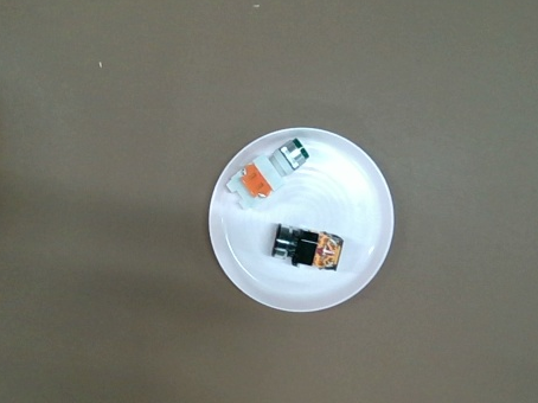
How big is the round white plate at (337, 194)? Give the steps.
True size ≈ 18.3 cm
Edge pixels: (300, 128), (300, 311)
Size in pixels = 311 − 128 = 183 px
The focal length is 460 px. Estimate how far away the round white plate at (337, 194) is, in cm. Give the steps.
Distance from the camera = focal length × true size / size in pixels = 460 × 18.3 / 183 = 46.0 cm
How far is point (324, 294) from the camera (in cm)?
47.4
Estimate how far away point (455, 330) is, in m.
0.483
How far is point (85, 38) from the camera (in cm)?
45.6
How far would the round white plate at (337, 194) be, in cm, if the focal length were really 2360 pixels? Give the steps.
Distance from the camera = focal length × true size / size in pixels = 2360 × 18.3 / 183 = 236.0 cm
